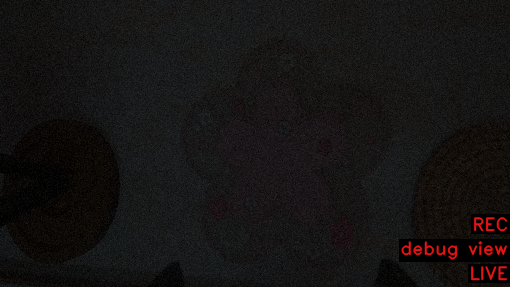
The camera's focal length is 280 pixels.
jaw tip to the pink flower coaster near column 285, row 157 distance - 10.9 centimeters
